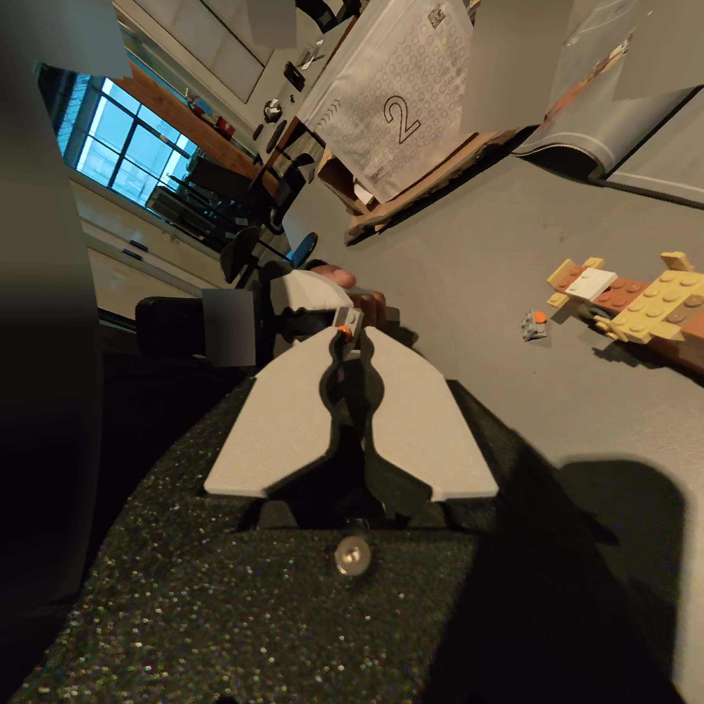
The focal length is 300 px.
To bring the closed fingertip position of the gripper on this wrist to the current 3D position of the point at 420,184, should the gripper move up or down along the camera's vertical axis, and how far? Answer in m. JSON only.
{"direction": "up", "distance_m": 0.182}

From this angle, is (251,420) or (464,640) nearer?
(464,640)

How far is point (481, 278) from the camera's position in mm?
243

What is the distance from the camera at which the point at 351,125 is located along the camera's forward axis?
32.9 cm

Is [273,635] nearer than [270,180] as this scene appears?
Yes

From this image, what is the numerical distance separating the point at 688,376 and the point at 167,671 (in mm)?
210

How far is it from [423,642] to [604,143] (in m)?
0.265

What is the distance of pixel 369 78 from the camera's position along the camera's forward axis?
11.46 inches

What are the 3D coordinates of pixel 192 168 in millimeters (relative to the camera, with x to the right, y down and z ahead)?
(-1059, -1219, 1963)

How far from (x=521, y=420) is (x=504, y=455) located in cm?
13.2

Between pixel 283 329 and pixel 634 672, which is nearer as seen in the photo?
pixel 634 672

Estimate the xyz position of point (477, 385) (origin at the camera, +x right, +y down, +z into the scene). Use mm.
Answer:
(90, 24, 212)

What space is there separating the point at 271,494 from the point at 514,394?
17.8cm

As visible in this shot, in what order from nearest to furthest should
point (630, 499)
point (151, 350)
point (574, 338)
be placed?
point (630, 499), point (574, 338), point (151, 350)

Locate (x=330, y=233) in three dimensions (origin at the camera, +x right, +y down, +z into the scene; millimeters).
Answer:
(-37, -200, 501)

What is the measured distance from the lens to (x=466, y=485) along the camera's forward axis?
6.5cm

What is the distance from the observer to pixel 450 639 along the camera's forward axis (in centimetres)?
4.1

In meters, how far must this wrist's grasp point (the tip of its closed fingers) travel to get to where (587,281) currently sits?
0.127

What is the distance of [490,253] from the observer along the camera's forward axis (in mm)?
247

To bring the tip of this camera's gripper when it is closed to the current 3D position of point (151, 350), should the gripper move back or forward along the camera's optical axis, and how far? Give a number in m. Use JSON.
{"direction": "forward", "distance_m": 0.067}

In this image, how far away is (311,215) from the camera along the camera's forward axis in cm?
60.1

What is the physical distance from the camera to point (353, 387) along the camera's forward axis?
31.1cm

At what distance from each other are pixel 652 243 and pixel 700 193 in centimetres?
2.9

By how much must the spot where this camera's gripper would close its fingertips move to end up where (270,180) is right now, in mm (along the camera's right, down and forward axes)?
(-662, -1385, 2264)

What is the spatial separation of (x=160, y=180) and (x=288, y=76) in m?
4.099

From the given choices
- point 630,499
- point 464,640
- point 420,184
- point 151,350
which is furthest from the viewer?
point 420,184

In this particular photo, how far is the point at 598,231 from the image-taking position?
0.627 ft
